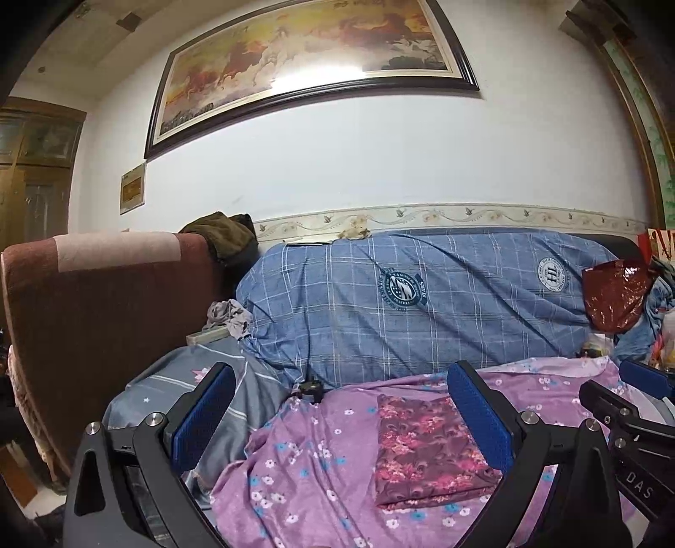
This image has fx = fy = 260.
Who is nearer to the camera, the spot at pixel column 196, row 359 or the spot at pixel column 399, row 262?
(A) the spot at pixel column 196, row 359
(B) the spot at pixel column 399, row 262
A
So how far is the spot at pixel column 146, row 184 from the spot at pixel column 241, row 299?
(A) 5247 mm
(B) 501 mm
(C) 1096 mm
(D) 2398 mm
C
Camera distance of the spot at pixel column 484, row 206?
(A) 554 mm
(B) 940 mm
B
What's the camera's distance to the spot at pixel column 336, row 74?
(A) 928 mm
(B) 459 mm
A
